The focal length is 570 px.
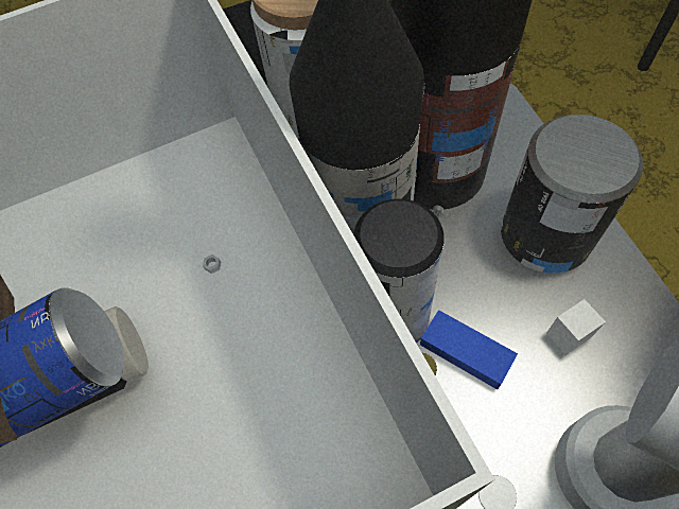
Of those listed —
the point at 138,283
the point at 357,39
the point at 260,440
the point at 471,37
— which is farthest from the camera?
the point at 138,283

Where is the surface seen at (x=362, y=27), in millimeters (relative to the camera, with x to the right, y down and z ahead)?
(11, -108, 274)

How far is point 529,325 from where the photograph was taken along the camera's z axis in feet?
1.451

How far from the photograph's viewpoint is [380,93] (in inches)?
11.65

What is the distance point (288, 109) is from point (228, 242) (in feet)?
0.420

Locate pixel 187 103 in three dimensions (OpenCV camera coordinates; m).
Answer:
(-0.138, -0.137, 0.520)

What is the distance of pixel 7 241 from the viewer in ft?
1.662

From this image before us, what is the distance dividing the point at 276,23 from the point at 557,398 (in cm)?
34.3

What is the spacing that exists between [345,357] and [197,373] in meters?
0.113

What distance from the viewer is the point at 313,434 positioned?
1.348 feet

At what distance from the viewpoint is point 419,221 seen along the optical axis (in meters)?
0.337

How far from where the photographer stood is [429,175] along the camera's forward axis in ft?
1.496

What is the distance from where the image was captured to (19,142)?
0.475 meters

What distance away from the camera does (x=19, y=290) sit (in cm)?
48.3

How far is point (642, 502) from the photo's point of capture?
1.142ft

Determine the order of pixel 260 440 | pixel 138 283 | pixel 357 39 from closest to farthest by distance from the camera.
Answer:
pixel 357 39 → pixel 260 440 → pixel 138 283

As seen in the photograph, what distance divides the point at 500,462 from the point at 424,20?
0.293 metres

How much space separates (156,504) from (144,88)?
0.328 meters

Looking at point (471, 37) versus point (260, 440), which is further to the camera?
point (260, 440)

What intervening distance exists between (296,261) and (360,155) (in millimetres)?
172

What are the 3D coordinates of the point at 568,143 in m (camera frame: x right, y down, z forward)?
(0.154, -0.074, 0.386)

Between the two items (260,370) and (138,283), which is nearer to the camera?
(260,370)
